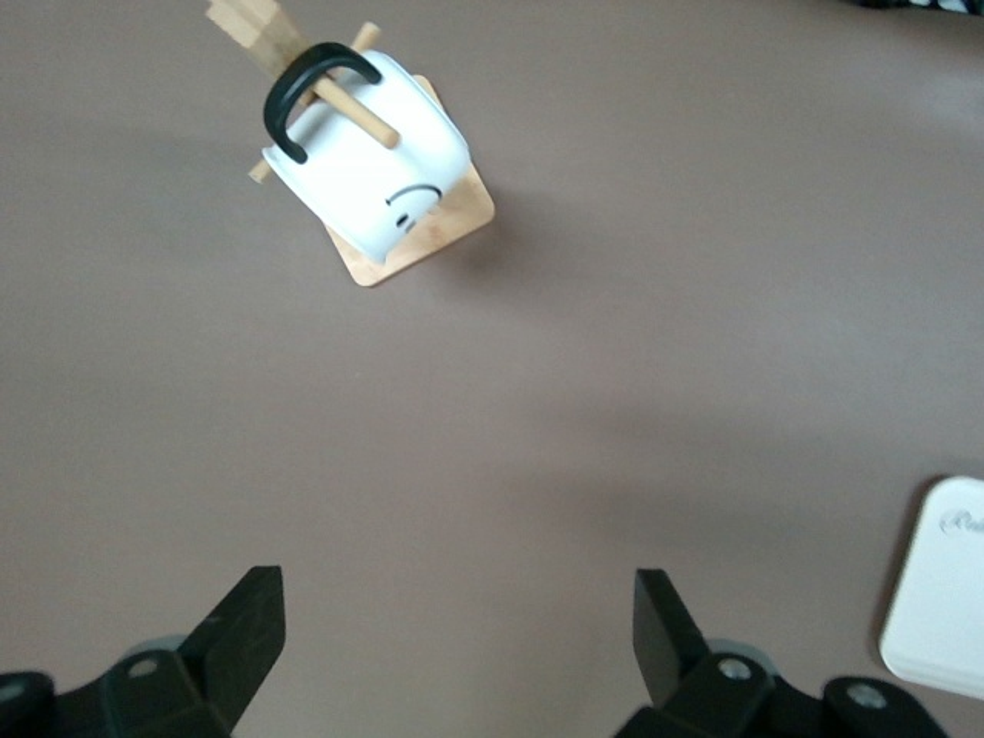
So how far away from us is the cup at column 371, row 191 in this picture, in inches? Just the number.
12

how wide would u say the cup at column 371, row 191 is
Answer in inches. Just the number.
4

